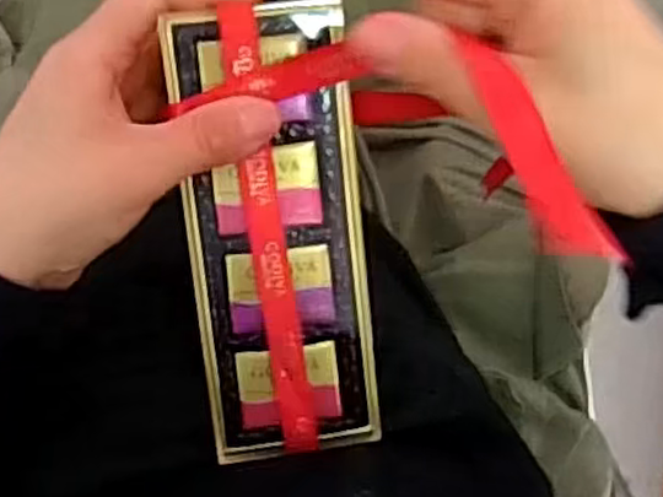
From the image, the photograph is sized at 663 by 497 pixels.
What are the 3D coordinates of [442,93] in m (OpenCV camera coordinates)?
(0.033, -0.046, 0.255)

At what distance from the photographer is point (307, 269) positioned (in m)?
0.32

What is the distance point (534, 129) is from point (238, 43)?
0.372ft

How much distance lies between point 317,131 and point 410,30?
73mm

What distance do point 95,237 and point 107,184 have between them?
0.02 metres

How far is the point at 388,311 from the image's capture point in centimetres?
38.5

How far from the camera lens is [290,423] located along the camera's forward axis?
0.33 m

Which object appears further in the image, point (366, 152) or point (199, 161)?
point (366, 152)

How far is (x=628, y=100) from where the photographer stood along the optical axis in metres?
0.24

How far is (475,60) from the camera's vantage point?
24.6cm

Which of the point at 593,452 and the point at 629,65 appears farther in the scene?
the point at 593,452

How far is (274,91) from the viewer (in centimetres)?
29.8

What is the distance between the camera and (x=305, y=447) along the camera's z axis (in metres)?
0.33

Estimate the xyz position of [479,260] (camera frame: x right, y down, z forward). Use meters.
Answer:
(0.073, 0.006, 0.424)

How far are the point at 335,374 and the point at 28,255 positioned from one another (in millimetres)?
123

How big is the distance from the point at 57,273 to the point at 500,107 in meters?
0.16

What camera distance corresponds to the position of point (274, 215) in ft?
1.03

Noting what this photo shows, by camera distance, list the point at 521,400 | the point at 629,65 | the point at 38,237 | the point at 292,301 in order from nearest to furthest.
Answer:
the point at 629,65 → the point at 38,237 → the point at 292,301 → the point at 521,400

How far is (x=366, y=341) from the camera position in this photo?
0.33 metres

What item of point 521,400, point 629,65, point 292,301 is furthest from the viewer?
point 521,400

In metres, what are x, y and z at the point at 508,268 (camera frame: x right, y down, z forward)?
(0.086, 0.010, 0.419)

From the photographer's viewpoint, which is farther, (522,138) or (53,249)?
(53,249)

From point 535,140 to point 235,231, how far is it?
0.417 feet
